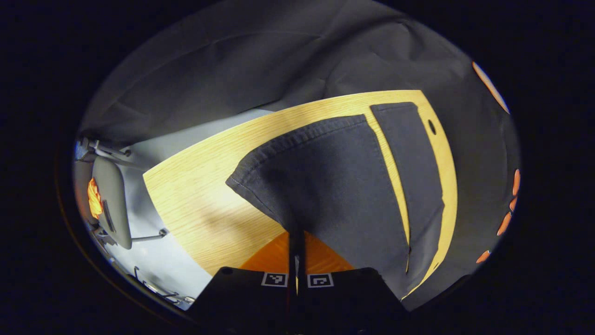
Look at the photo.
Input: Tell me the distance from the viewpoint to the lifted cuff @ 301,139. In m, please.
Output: 0.168 m
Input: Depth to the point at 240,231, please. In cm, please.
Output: 14.2 cm
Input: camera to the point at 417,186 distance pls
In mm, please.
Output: 231 mm
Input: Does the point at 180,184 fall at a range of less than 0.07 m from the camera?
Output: Nope
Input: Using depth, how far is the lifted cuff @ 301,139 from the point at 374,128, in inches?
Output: 5.2 in
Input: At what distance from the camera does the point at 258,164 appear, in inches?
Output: 5.9 in
